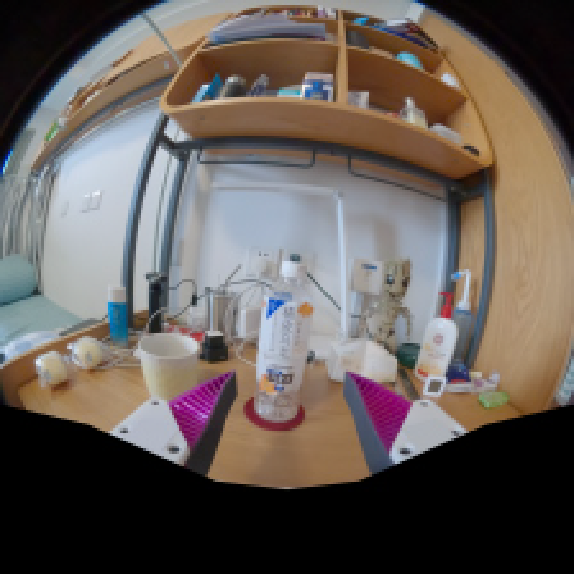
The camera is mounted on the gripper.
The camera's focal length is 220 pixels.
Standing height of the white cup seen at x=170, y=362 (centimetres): 8
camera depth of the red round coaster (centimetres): 27
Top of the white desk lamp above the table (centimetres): 39
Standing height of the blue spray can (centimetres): 13
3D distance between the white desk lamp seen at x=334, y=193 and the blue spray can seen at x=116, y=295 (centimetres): 52
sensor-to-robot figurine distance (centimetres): 43
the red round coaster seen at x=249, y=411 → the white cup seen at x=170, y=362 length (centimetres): 13
